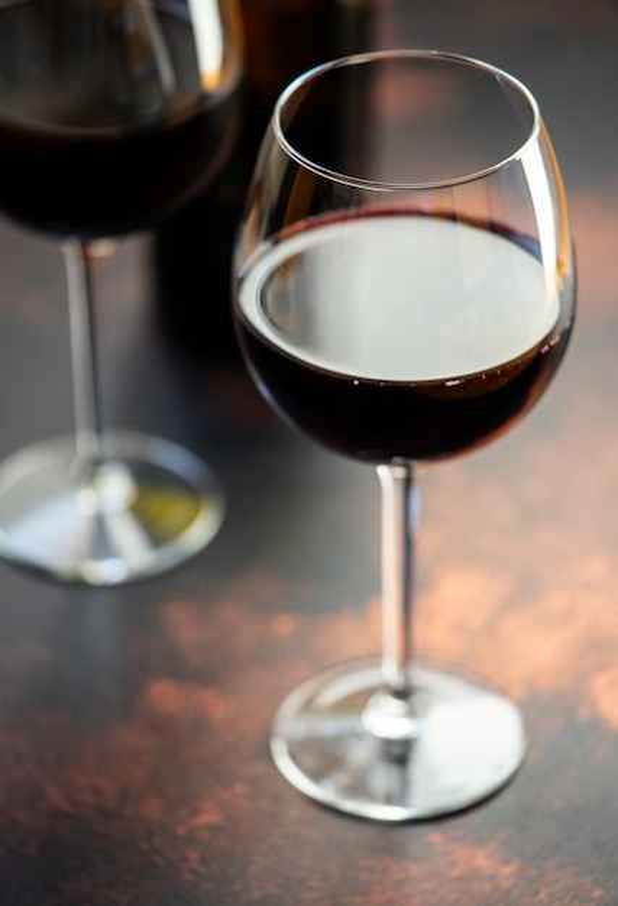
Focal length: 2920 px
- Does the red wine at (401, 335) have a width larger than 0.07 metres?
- yep
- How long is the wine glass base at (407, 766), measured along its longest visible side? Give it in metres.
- 0.075 metres
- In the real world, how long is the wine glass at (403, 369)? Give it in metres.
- 0.205 metres
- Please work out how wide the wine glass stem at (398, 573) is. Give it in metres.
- 0.008 metres
